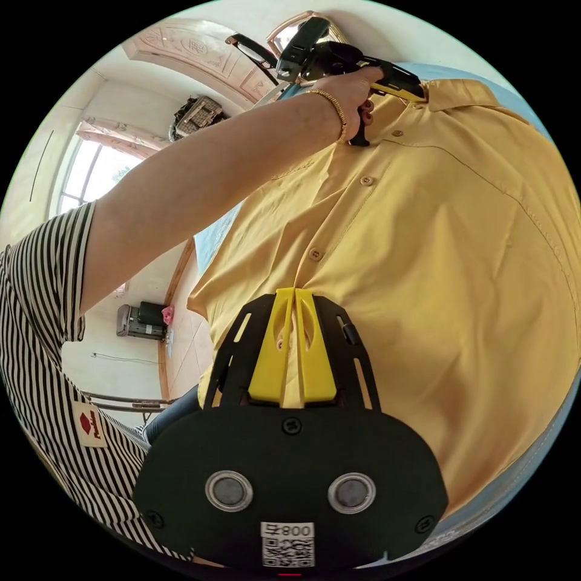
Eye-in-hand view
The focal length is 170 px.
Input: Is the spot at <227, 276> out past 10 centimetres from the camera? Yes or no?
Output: yes
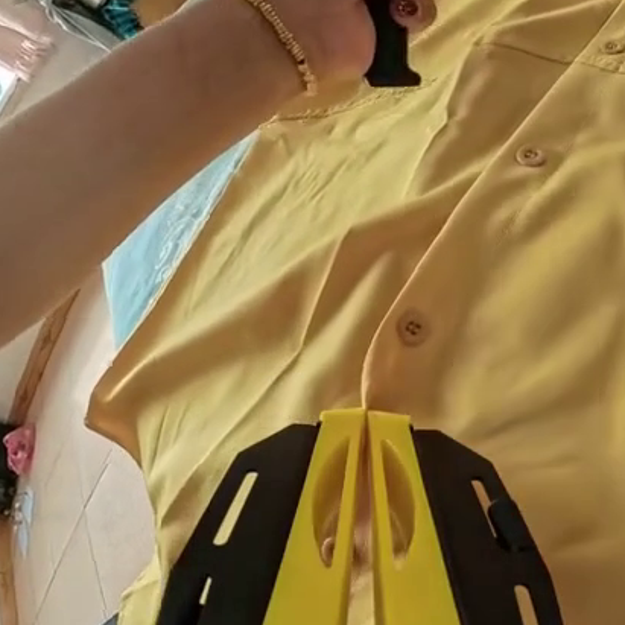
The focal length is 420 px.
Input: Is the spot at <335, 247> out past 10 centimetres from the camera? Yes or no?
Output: yes
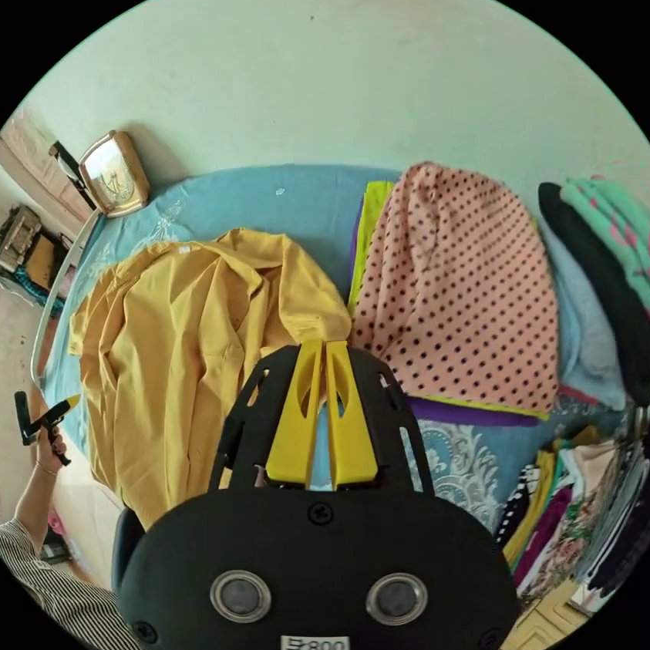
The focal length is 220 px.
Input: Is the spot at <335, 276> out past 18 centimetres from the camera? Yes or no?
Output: yes
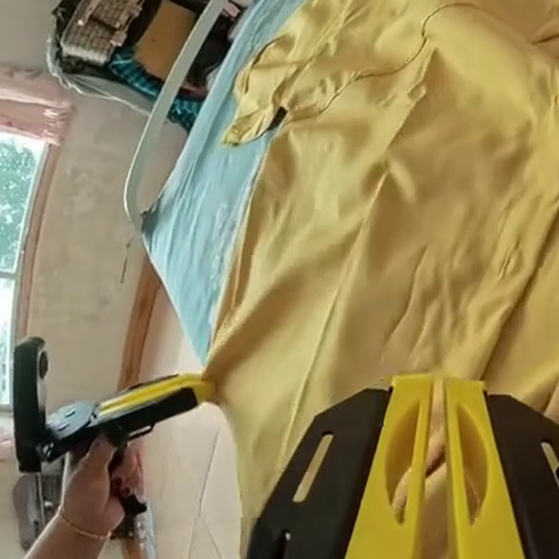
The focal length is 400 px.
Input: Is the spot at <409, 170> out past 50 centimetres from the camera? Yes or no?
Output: no
